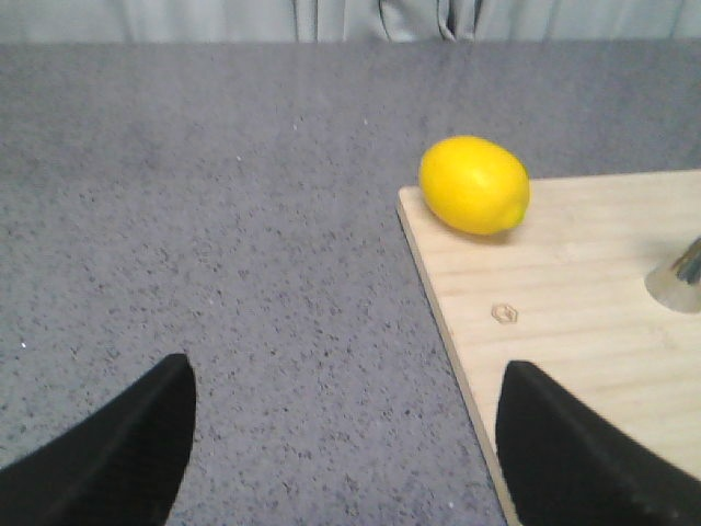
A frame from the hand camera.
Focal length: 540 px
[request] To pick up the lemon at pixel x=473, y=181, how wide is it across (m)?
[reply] 0.075 meters
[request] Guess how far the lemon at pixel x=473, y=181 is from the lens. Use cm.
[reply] 36.4 centimeters
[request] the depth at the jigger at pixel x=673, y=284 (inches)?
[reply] 14.1 inches
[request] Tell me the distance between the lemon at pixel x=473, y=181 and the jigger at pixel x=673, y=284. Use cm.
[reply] 14.6 centimeters
